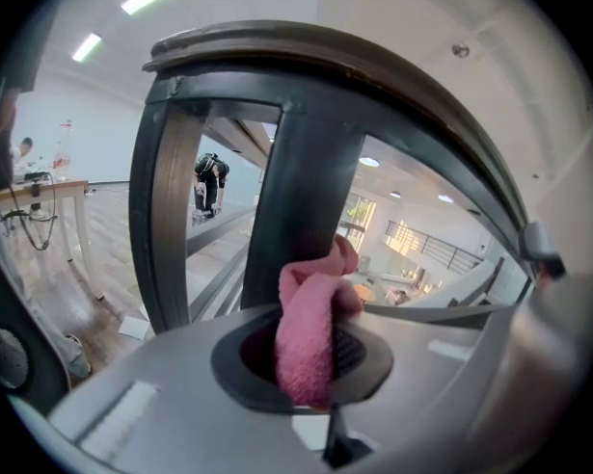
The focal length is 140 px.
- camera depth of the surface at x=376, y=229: 8.078 m
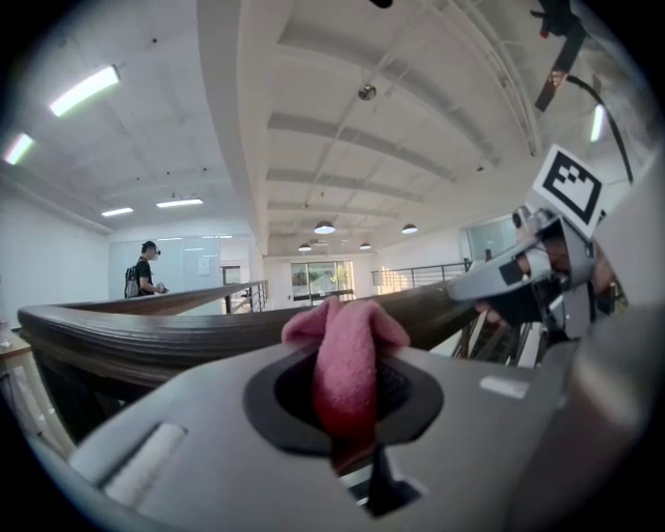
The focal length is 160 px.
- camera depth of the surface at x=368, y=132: 2.651 m
